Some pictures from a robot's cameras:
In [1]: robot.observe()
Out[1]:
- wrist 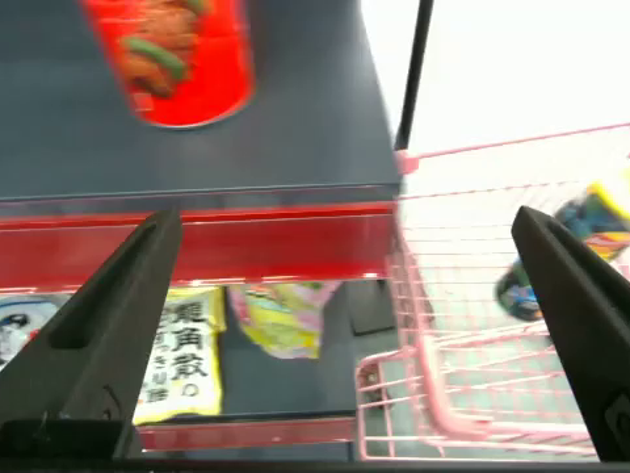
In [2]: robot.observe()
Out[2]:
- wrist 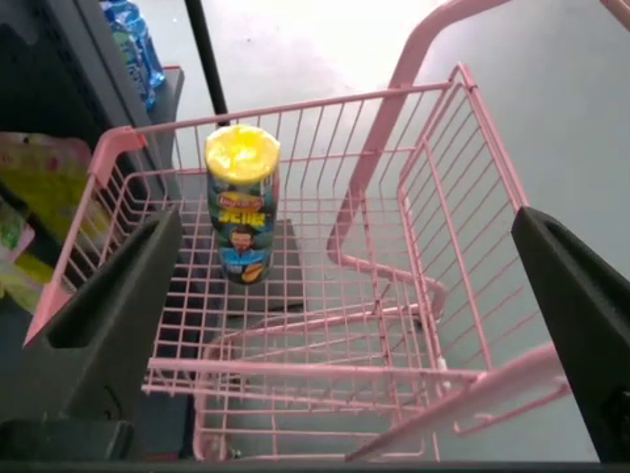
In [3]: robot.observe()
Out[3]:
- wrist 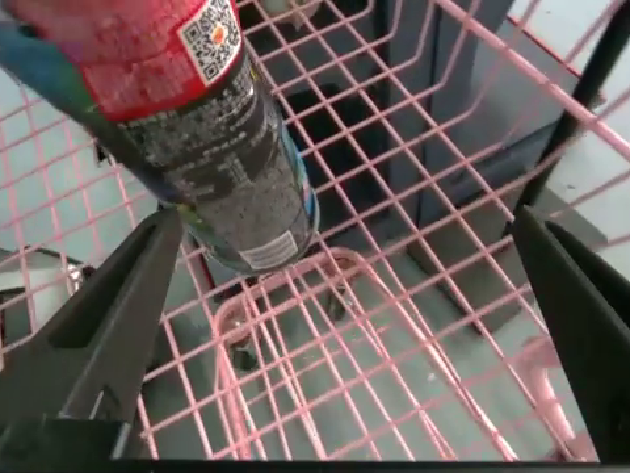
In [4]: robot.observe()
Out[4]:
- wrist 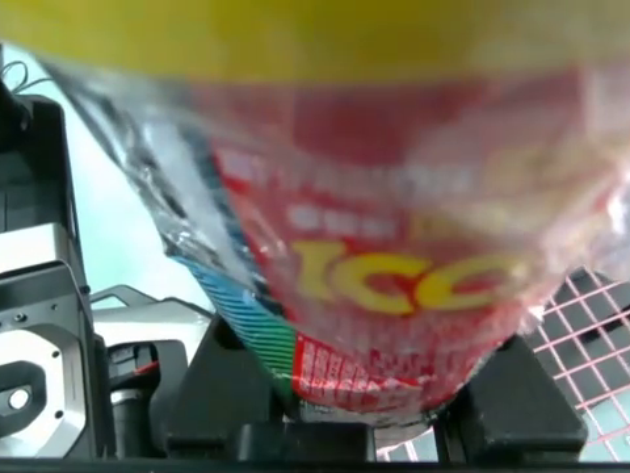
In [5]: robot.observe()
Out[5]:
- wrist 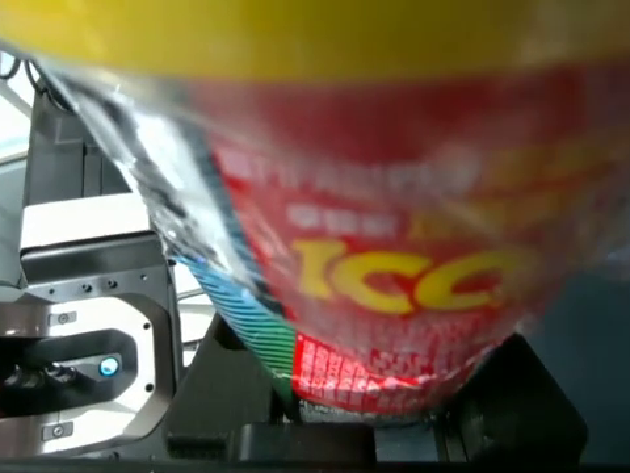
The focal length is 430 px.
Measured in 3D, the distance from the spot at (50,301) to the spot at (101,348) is 2 in.
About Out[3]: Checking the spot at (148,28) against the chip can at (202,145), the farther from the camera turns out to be the chip can at (202,145).
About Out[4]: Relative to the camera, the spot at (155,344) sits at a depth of 30 in.
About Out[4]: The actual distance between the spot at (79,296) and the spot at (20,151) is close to 8 in.
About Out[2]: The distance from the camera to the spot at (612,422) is 3 in.
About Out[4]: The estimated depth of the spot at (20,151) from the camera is 19 in.
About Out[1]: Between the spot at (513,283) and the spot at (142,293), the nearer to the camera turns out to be the spot at (142,293).
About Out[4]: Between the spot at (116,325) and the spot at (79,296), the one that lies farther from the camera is the spot at (116,325).
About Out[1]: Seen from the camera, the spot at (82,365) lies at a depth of 3 in.
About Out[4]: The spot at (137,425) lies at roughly 27 in from the camera.
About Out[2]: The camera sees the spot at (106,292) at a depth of 4 in.
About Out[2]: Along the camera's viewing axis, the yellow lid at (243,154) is 14 in out.
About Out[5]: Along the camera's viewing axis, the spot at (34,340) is 12 in out.
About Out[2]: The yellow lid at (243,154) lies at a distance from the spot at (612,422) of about 12 in.
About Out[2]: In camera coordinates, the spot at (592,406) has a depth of 3 in.
